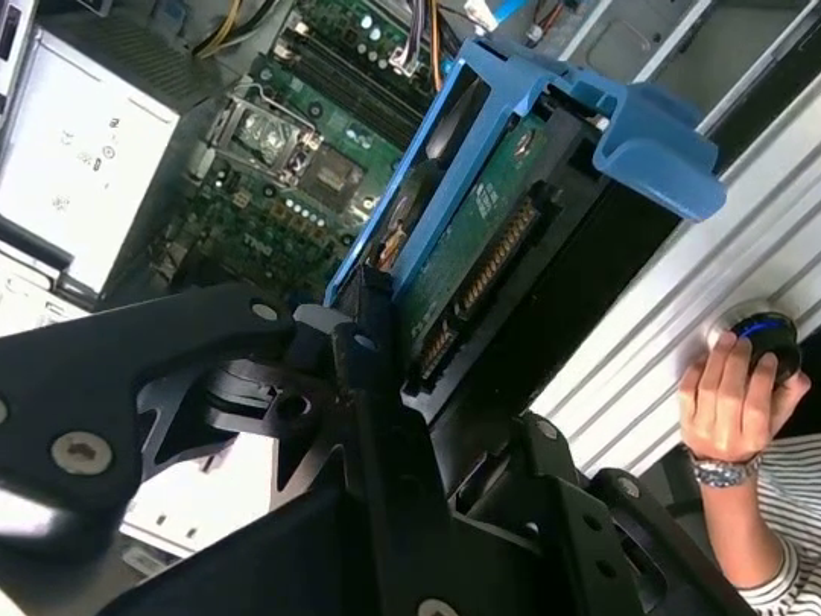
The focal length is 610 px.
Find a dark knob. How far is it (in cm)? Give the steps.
Position in the image: (767, 344)
Opposite edges: (756, 314), (789, 377)
Apparent size = sqrt((789 - 756)^2 + (377 - 314)^2) = 71 px
Real size ≈ 6.3 cm
Depth = focal length * real size / apparent size = 610 * 6.3 / 71 = 54.1 cm
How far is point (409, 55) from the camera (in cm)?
40.3
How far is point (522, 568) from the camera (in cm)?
8.6
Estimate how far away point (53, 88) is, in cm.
32.0
